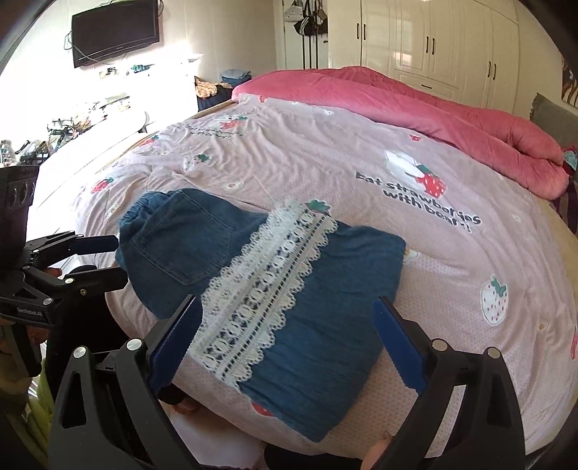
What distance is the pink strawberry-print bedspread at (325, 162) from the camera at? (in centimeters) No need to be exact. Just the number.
43
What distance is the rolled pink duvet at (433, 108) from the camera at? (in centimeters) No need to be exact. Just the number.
52
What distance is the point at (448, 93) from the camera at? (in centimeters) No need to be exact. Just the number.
158
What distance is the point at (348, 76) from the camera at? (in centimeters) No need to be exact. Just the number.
106
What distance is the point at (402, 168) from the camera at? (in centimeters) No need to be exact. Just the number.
41
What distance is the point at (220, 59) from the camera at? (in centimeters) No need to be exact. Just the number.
180
